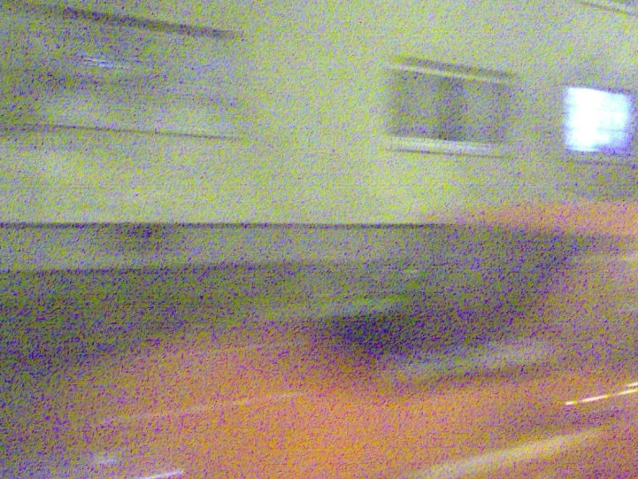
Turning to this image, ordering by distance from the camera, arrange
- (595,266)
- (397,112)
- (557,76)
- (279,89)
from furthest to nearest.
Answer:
(557,76) → (397,112) → (279,89) → (595,266)

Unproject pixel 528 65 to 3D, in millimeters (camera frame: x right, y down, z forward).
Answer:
(3573, -2848, 14504)

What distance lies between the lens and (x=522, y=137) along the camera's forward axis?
1458 centimetres

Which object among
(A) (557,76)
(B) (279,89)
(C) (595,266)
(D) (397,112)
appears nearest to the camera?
(C) (595,266)

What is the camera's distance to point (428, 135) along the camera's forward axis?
45.8 feet

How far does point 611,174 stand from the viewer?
15.5 meters

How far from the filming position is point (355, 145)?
13084mm

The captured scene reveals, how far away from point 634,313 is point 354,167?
8.88 metres

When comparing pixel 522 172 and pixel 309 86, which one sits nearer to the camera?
pixel 309 86

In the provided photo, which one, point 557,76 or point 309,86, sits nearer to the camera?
point 309,86

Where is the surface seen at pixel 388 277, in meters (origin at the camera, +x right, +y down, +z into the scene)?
(0.28, 0.14, 3.43)

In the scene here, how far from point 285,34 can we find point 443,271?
32.0ft

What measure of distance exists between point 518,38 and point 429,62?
1.77 meters

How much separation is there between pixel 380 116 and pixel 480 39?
229 centimetres

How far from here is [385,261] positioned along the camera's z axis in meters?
3.52

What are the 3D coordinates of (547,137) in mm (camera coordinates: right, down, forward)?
(3979, -1697, 14838)

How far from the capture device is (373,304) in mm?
3480

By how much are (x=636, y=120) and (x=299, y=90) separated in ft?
17.1

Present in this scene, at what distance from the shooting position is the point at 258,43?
40.4ft

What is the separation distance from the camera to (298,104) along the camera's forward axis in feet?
41.5

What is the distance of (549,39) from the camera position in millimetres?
14699

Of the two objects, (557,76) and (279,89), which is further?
(557,76)

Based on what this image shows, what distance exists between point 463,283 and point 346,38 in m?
10.2
